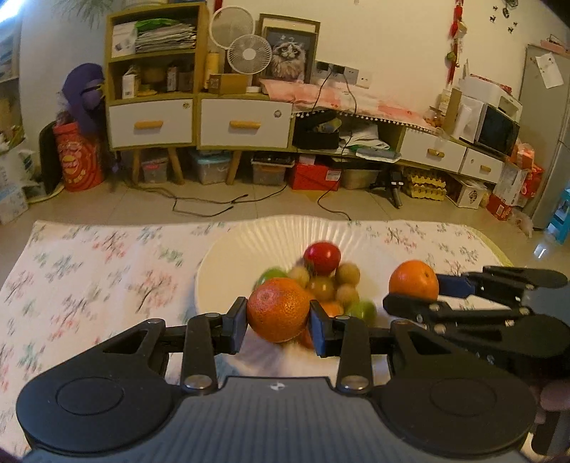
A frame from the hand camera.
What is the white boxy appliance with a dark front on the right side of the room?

It looks like a microwave oven

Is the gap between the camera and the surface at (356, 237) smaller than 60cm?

yes

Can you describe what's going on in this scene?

Black gripper parts reach over a table with a patterned cloth, with a round orange item held in front of a white dish of assorted small fruits or vegetables. Behind the table is a room with white drawers, a wooden shelf, fans and storage boxes along the wall.

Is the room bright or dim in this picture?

Bright and evenly lit

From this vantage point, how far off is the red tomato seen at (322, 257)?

~26.1cm

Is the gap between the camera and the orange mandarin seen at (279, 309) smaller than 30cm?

yes

